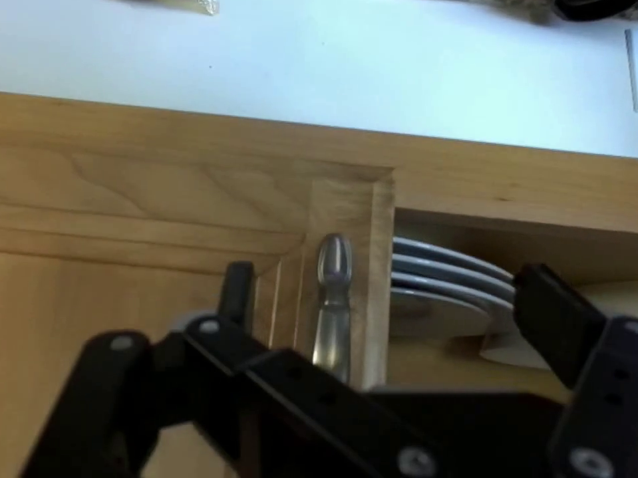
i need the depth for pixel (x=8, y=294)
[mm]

198 mm

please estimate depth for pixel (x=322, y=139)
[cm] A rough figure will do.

25 cm

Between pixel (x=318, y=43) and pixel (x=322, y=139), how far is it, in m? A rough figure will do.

0.45 m

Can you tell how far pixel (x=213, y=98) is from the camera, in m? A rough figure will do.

0.61 m

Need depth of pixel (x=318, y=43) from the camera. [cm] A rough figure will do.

64 cm

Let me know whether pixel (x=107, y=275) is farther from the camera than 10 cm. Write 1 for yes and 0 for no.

1

